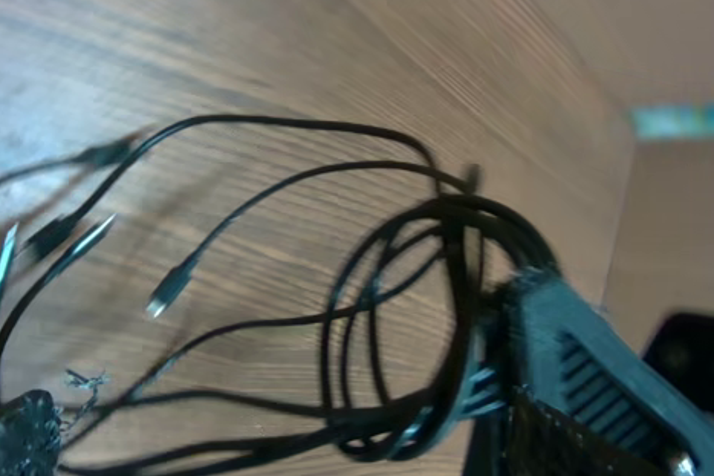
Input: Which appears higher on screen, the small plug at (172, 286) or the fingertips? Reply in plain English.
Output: The small plug at (172, 286) is higher in the image.
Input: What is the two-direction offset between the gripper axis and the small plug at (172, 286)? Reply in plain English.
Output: You'd move 3.2 inches to the left and 4.2 inches down.
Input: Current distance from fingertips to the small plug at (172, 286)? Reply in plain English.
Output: Around 10.5 inches, I'd say.
